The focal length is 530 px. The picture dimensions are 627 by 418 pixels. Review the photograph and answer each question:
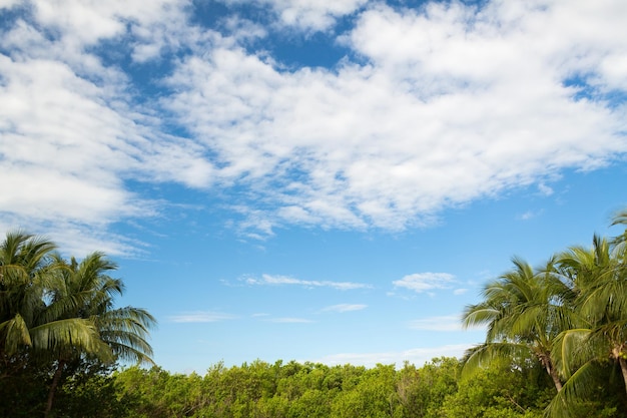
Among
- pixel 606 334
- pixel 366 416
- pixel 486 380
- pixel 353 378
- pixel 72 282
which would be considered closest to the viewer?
pixel 606 334

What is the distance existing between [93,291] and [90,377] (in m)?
3.23

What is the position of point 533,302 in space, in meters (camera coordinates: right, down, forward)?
(6.22, 2.64, 15.12)

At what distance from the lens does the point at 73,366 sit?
50.8 feet

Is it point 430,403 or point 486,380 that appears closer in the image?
point 486,380

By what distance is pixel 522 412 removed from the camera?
17.5 metres

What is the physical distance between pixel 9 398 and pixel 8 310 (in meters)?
1.97

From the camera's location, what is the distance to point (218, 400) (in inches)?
1166

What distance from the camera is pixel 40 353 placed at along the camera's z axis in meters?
13.3

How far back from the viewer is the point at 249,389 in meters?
31.6

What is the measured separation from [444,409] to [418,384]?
762cm

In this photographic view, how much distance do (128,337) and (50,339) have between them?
3.58 m

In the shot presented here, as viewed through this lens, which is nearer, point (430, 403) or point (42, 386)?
point (42, 386)

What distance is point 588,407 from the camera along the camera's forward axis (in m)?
15.4

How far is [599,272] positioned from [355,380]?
23920mm

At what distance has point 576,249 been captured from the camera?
15.3 m

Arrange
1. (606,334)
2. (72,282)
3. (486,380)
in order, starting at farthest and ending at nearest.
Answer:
(486,380) → (72,282) → (606,334)

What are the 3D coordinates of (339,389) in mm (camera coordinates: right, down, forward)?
(1631, 11512, 34094)

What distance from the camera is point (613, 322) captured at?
11.9 metres

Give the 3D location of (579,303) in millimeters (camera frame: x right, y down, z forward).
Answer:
(6770, 2397, 13594)

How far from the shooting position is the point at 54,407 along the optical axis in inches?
575

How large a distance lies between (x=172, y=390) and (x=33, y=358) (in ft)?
52.6

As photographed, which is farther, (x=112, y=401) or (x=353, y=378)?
(x=353, y=378)
